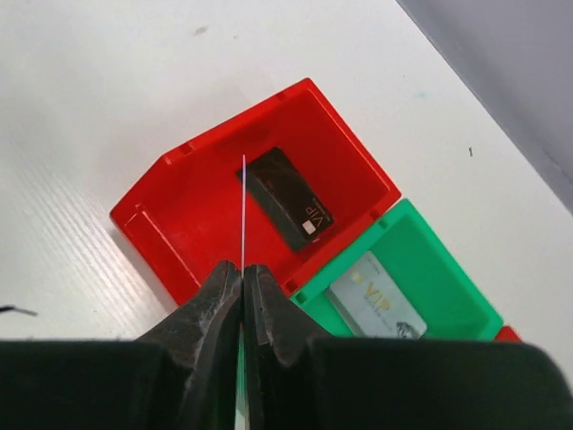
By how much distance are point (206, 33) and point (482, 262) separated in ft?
1.191

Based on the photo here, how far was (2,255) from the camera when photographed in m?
0.268

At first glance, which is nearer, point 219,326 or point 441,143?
point 219,326

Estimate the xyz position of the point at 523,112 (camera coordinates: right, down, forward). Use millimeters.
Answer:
(291, -127, 535)

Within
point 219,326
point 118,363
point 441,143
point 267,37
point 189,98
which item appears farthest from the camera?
point 441,143

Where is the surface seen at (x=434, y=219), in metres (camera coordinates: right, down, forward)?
(0.149, 0.005, 0.435)

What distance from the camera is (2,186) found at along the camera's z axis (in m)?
0.282

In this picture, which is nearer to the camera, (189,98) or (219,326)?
(219,326)

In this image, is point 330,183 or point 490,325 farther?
point 330,183

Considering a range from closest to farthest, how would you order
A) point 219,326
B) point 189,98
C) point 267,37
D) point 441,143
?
point 219,326 < point 189,98 < point 267,37 < point 441,143

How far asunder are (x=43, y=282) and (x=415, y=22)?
51.1cm

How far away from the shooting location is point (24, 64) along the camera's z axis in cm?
31.7

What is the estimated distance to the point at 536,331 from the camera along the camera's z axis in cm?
43.9

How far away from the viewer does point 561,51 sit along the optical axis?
1.561ft

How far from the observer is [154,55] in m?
0.369

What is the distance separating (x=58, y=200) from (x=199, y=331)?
0.876 feet

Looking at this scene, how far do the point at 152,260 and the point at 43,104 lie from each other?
163 mm

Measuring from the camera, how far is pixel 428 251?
32.0 centimetres

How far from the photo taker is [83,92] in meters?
0.330

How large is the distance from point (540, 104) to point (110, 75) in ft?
1.604

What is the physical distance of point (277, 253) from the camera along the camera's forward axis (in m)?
0.351

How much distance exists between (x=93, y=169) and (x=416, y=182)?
314mm

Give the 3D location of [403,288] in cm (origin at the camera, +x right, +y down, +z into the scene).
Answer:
(9.8, 6.2, 35.7)
